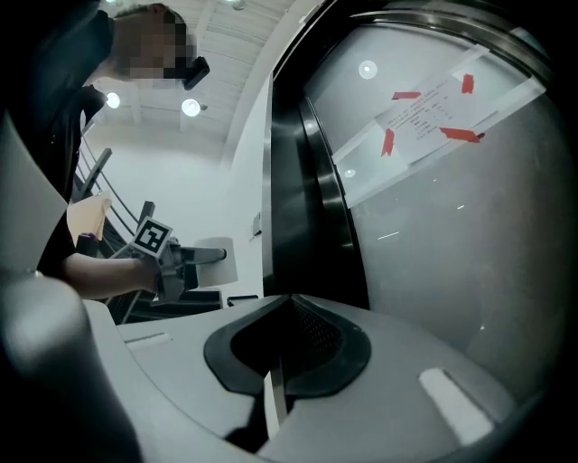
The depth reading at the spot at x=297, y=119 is 69.9cm.
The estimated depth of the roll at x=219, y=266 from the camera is 25.5cm.
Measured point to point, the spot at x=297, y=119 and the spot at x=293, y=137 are 24.0cm apart.
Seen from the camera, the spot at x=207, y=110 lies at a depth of 325.5cm.
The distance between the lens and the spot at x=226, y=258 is 26.4cm.
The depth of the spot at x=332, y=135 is 50.8cm.
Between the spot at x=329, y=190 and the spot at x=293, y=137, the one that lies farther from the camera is the spot at x=293, y=137.
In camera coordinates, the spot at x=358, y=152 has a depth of 39.6cm.
